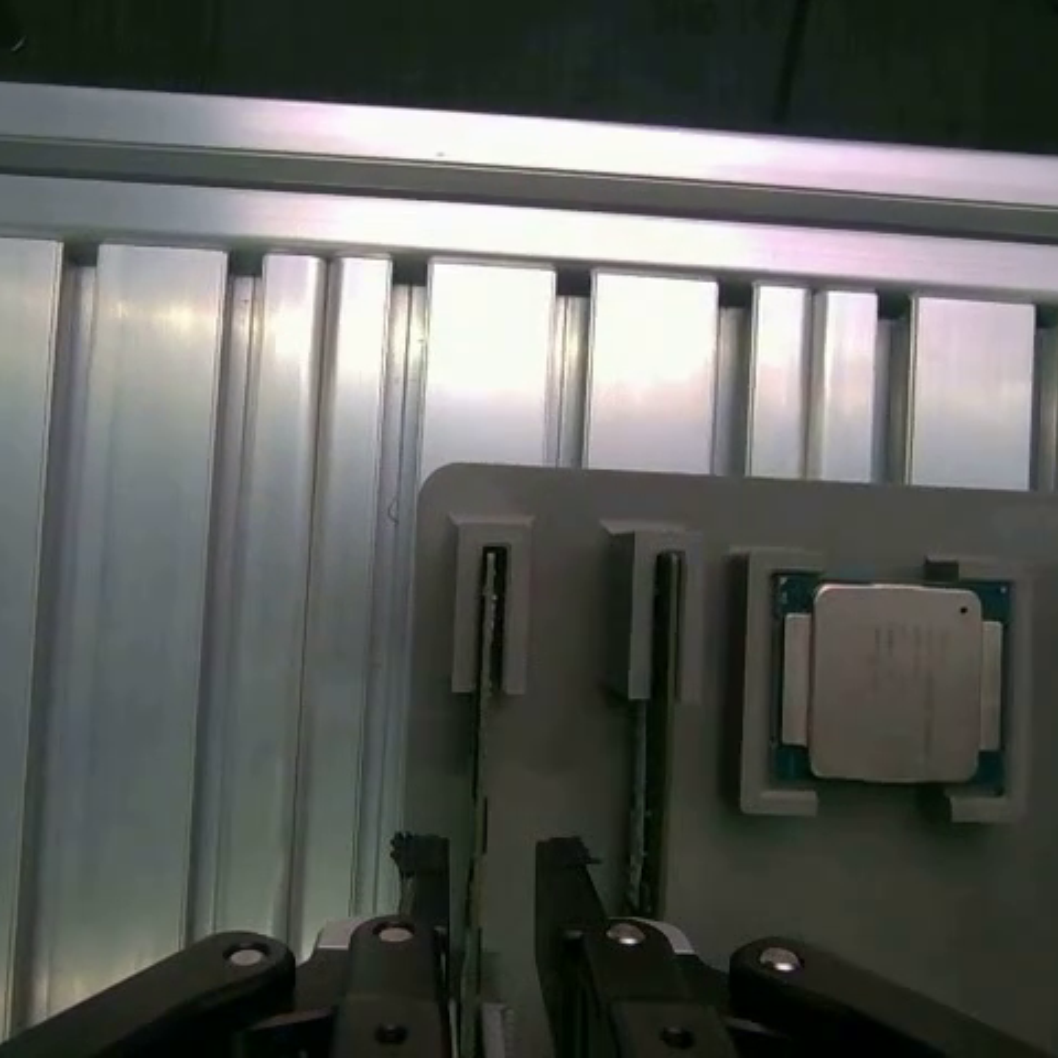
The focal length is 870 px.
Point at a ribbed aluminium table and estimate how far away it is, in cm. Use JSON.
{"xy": [76, 662], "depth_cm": 20.4}
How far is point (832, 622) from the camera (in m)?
0.189
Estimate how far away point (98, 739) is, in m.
0.204
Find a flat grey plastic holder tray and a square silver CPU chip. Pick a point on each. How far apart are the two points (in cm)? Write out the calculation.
Flat grey plastic holder tray: at (849, 926), depth ≈ 19.9 cm
Square silver CPU chip: at (891, 684), depth ≈ 18.8 cm
Offset in the image plane ≈ 5.8 cm
Depth offset = 19.9 - 18.8 = 1.1 cm
Distance = √(offset in the image plane² + depth offset²) = √(5.8² + 1.1²) = 5.9 cm
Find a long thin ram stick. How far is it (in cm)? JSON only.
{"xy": [490, 627], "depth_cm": 17.7}
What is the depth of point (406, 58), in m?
1.063
